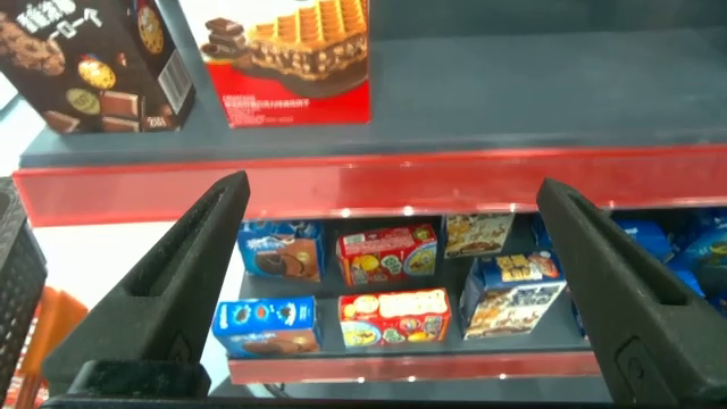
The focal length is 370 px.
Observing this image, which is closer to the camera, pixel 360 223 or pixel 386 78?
pixel 386 78

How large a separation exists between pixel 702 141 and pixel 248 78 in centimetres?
29.3

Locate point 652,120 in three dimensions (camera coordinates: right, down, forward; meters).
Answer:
(0.194, -0.059, 0.245)

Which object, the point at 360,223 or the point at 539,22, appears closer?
the point at 539,22

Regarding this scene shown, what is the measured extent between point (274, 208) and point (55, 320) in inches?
9.20

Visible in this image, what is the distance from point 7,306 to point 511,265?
0.49 meters

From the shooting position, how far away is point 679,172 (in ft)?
0.77

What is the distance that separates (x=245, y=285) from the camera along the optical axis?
58.9cm

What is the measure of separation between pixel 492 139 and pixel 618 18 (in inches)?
7.99

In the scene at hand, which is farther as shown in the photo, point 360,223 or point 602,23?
point 360,223

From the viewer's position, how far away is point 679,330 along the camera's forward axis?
71 mm

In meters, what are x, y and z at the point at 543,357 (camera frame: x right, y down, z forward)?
(0.264, 0.216, 0.535)

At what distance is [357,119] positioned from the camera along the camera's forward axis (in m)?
0.24

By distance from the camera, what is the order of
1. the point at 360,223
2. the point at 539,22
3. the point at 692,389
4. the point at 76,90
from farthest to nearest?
the point at 360,223, the point at 539,22, the point at 76,90, the point at 692,389

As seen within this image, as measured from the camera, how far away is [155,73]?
8.35 inches

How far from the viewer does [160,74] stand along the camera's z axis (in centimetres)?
21.8

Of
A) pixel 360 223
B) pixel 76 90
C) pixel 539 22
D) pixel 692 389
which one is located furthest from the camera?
pixel 360 223

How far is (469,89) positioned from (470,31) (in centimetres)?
8.1

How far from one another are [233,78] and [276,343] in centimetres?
39.2

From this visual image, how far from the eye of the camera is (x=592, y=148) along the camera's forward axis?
0.779 ft

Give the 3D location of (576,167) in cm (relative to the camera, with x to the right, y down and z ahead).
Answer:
(13.5, -2.7, 23.2)

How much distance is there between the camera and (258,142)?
0.23 metres

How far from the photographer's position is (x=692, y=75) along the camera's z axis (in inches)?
11.13
